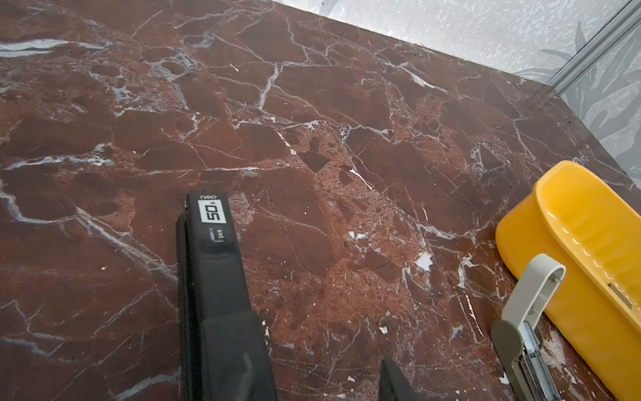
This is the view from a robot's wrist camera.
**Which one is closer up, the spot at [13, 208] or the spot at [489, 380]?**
spot at [13, 208]

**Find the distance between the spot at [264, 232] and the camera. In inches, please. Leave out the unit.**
9.2

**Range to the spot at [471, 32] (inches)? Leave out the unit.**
23.6

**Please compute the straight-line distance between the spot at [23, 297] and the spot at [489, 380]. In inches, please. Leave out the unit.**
11.9

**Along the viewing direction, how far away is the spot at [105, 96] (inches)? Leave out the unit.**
9.7

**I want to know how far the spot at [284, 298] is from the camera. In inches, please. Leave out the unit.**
8.4

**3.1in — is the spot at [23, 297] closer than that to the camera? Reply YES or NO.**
NO

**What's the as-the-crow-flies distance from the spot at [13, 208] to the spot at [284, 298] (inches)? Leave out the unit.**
6.6

